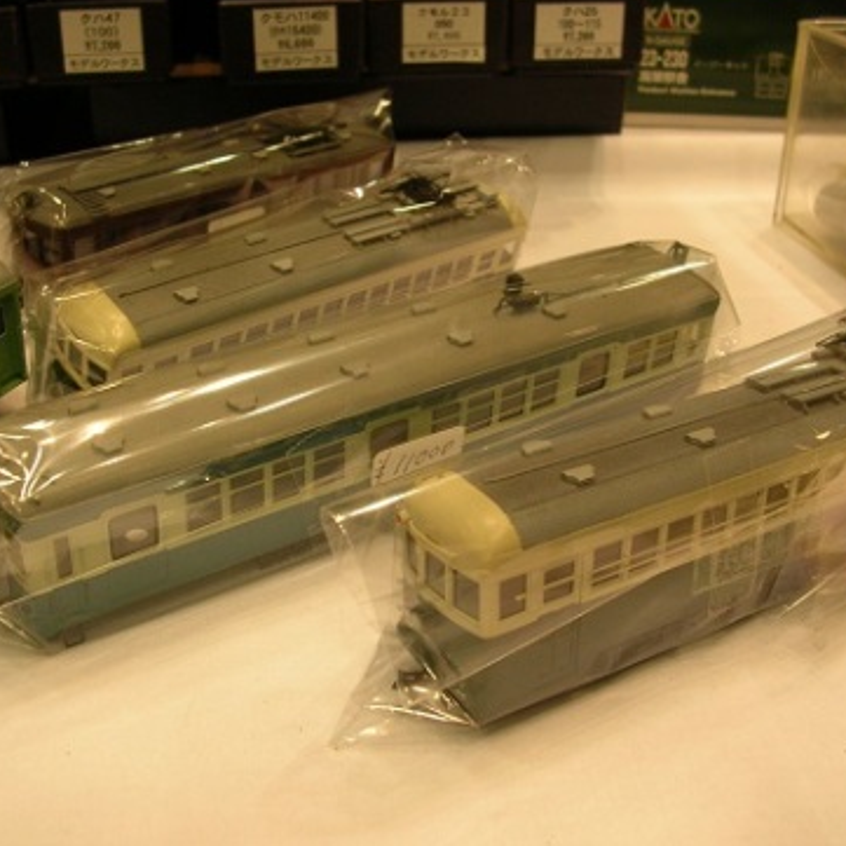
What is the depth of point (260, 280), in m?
0.317
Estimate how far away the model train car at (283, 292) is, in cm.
33.4
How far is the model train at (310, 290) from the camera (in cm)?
33.4
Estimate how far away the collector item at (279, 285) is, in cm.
33.3
